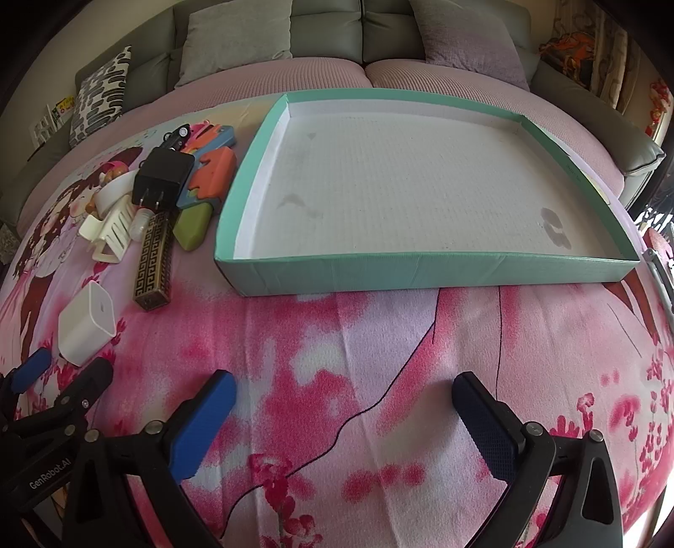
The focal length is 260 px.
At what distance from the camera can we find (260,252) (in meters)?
0.14

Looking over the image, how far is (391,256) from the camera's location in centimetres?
9.8

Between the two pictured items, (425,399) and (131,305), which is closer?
(425,399)

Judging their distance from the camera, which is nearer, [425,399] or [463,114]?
[425,399]

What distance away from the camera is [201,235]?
0.14 m

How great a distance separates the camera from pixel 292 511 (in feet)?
0.25

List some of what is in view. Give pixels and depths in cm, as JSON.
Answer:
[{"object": "pink flowered blanket", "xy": [358, 337], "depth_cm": 11.3}, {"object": "empty teal tray", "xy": [421, 270], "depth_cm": 10.7}]

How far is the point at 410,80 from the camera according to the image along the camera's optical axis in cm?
37.4

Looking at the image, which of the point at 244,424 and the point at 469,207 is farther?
the point at 469,207

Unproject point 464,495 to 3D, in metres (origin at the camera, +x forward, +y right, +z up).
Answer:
(0.075, 0.051, -0.082)

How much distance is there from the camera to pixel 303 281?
4.43 inches

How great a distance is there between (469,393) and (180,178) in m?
0.21

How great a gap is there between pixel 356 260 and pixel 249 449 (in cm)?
8.9

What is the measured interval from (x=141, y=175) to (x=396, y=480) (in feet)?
0.74

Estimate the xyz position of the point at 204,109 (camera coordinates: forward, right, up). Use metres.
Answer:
(0.296, -0.224, 0.308)

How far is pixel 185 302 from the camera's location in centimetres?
12.5

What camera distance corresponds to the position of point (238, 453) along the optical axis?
3.45 inches

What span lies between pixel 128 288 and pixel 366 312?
0.516 ft
